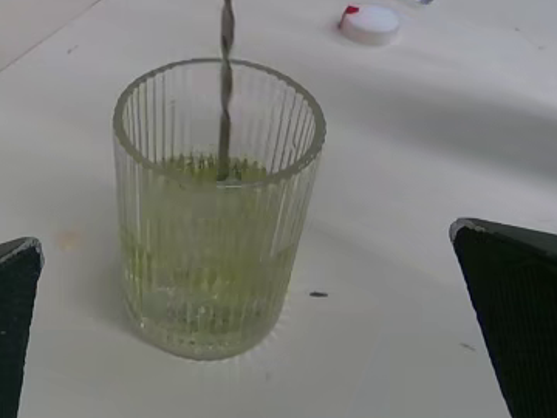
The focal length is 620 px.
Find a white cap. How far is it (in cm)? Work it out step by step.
Position in the image: (365, 23)
Edges: (339, 24), (399, 24)
Apparent size = 399 - 339 = 60 px
True size ≈ 4.0 cm
Distance from the camera = focal length · true size / apparent size = 620 · 4.0 / 60 = 41.3 cm
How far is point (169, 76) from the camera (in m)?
0.228
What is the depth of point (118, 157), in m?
0.207
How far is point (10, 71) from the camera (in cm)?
37.2
